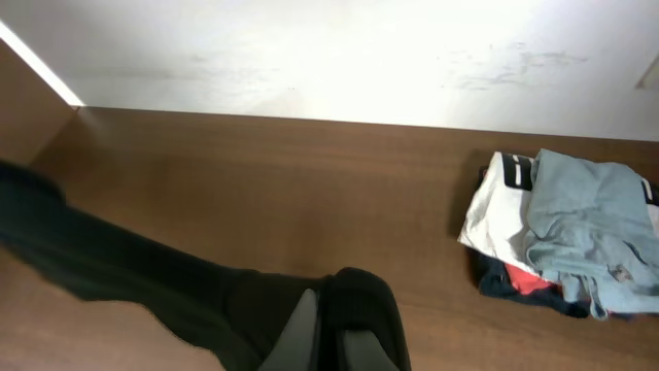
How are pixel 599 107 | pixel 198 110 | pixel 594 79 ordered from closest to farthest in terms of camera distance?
1. pixel 594 79
2. pixel 599 107
3. pixel 198 110

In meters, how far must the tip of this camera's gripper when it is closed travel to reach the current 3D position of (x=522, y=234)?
0.534

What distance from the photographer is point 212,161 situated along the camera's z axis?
81.4 cm

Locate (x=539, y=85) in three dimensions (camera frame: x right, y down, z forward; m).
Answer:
(0.399, -0.187, 0.622)

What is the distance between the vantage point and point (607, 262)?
1.464ft

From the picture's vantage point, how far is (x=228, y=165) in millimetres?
797

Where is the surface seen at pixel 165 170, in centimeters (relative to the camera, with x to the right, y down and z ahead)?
(-39.7, -3.4, 82.0)

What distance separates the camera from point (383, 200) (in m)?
0.677

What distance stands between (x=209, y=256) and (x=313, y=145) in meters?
0.335

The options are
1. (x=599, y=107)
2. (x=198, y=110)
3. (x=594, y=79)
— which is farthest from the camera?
(x=198, y=110)

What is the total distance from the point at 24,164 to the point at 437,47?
1087 millimetres

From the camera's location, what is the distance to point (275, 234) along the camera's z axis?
671 mm

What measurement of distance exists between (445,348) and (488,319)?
0.084 metres

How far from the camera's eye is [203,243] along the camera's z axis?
68.3 centimetres

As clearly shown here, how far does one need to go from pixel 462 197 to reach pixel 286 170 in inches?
14.87

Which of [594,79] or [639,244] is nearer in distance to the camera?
[639,244]

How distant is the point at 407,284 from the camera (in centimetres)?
57.3

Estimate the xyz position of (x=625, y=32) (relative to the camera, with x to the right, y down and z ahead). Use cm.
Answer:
(46.3, -23.5, 51.4)

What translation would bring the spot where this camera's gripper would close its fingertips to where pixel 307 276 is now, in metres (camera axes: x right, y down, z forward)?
(-0.035, 0.133, 0.516)

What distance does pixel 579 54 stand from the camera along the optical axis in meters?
0.556

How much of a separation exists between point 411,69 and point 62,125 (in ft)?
3.337

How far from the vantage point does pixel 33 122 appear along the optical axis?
3.005 feet

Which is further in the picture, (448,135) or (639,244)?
(448,135)

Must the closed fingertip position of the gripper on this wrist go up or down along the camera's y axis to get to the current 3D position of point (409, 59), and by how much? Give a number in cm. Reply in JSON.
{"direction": "up", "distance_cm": 27.6}

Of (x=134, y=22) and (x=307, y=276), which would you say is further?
(x=134, y=22)

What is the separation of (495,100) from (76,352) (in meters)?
0.921

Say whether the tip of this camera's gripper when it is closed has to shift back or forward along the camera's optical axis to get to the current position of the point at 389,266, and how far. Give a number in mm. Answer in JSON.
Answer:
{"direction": "forward", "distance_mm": 502}
